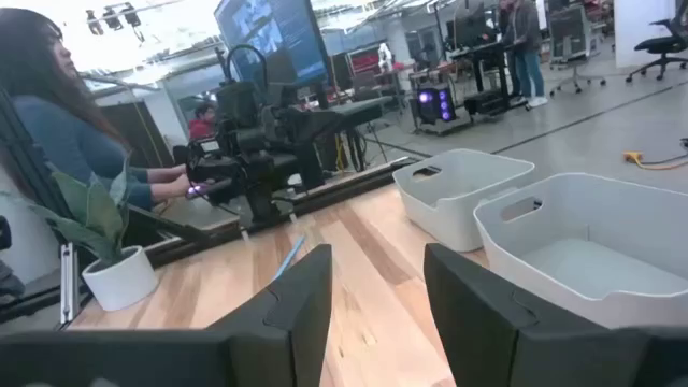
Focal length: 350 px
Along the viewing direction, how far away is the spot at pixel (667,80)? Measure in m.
roughly 4.06 m

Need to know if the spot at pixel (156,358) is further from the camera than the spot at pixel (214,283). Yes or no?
no

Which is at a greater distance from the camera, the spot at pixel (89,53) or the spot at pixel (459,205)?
the spot at pixel (89,53)

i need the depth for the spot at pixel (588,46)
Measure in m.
roughly 4.92 m

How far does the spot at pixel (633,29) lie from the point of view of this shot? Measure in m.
roughly 4.67 m

